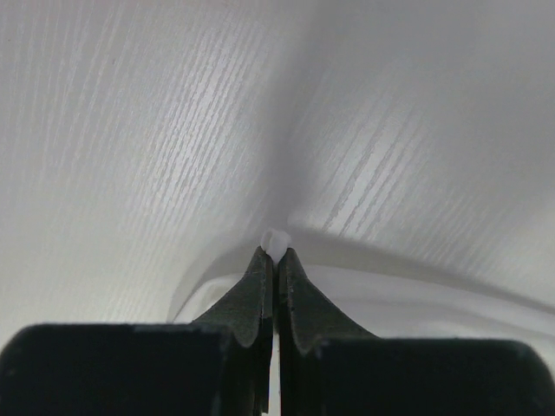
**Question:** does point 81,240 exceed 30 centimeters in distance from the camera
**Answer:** No.

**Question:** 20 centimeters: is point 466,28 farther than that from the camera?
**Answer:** No.

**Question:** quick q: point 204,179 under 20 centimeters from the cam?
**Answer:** Yes.

